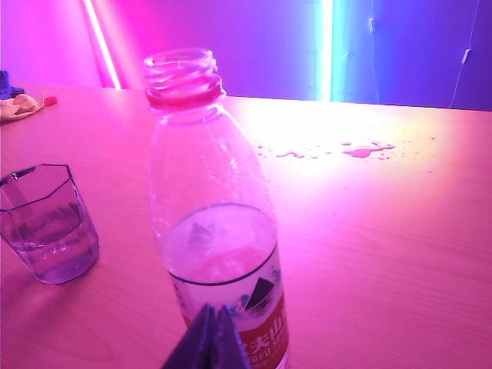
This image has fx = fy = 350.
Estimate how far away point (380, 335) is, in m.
0.272
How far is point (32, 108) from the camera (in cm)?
84.0
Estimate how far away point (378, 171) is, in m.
0.464
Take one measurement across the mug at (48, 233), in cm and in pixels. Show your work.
True span ≈ 12.2 cm
Endpoints: (21, 170), (69, 281)
Span in pixels = sqrt((69 - 21)^2 + (281 - 170)^2) = 121 px
